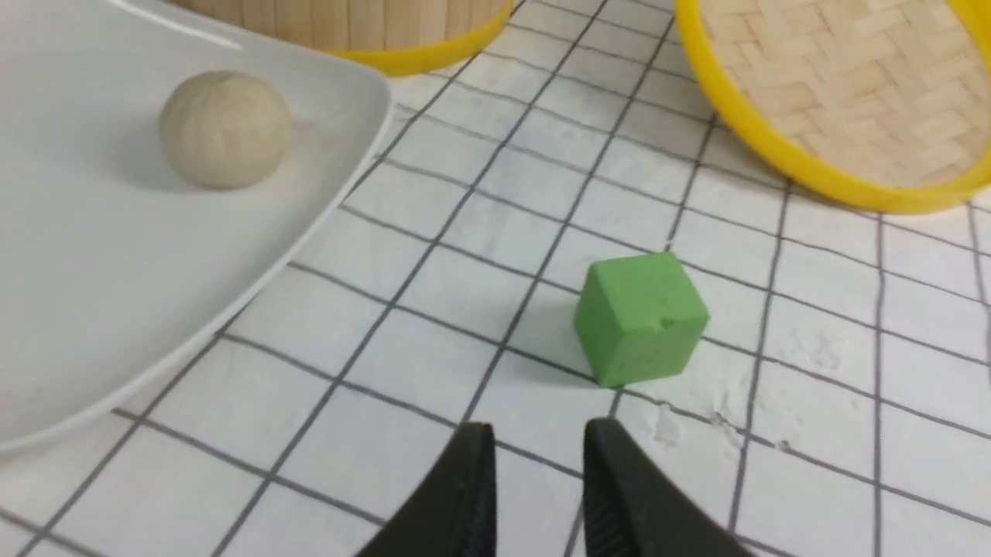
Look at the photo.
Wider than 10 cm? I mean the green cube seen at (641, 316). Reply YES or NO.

NO.

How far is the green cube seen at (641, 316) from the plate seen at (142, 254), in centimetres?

It comes to 19.1 cm.

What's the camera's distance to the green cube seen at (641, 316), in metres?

Somewhere near 0.244 m.

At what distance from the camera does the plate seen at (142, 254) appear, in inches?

Looks like 10.7 in.

